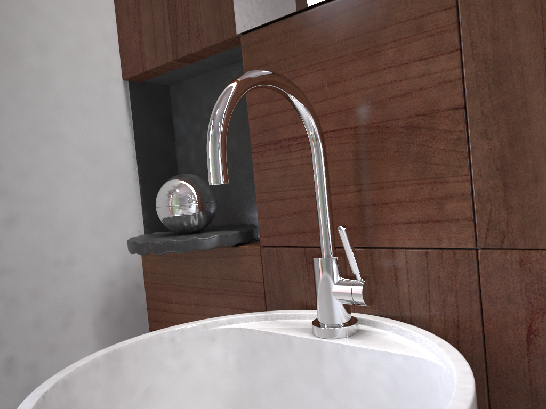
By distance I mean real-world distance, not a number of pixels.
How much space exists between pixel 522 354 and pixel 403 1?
1.33 feet

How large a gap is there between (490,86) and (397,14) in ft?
0.46

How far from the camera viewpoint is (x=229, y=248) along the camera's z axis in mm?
761

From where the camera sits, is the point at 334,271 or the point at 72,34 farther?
the point at 72,34

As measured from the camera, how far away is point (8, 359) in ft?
2.40

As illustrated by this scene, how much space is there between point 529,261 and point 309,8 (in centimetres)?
41

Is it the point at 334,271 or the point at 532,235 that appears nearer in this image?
the point at 532,235

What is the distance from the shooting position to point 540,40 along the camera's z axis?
1.50 ft

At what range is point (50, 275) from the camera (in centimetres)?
79

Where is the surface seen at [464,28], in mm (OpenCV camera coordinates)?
(202, -186, 500)

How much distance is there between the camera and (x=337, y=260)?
0.56m

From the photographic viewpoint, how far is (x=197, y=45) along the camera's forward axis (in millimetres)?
765

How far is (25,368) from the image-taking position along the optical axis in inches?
29.5

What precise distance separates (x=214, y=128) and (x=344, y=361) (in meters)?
0.30

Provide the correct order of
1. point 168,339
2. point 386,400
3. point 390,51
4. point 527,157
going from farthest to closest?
1. point 168,339
2. point 390,51
3. point 386,400
4. point 527,157

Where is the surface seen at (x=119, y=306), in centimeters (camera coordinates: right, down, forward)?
(-29, 19, 88)

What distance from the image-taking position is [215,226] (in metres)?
0.92

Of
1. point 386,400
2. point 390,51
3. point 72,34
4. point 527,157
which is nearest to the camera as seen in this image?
point 527,157

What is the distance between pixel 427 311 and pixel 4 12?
2.53 feet

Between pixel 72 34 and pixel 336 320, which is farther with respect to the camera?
pixel 72 34

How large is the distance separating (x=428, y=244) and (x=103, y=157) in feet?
1.98

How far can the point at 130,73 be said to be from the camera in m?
0.89

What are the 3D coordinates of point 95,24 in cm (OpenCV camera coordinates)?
(-33, -33, 87)
